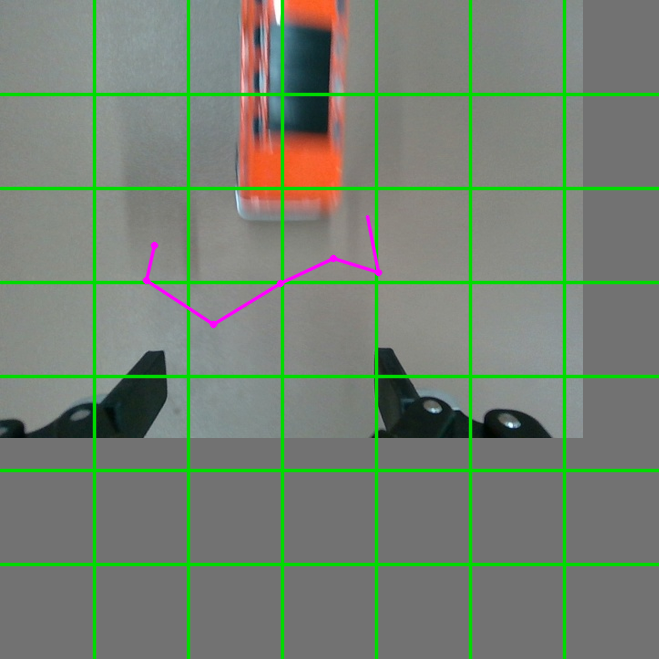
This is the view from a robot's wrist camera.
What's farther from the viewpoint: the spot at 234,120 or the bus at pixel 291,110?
From the camera's viewpoint, the farther of the spot at 234,120 and the bus at pixel 291,110 is the spot at 234,120.
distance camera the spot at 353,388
Relative to the camera, the spot at 353,388 sits at a depth of 225 millimeters.
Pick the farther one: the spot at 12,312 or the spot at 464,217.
Measured from the camera, the farther of the spot at 12,312 and the spot at 464,217 is the spot at 464,217.
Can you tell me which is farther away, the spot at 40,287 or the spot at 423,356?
Comparing how far the spot at 40,287 and the spot at 423,356 are from the camera, the farther is the spot at 423,356.
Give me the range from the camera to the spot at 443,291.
The spot at 443,291 sits 231 millimeters from the camera.
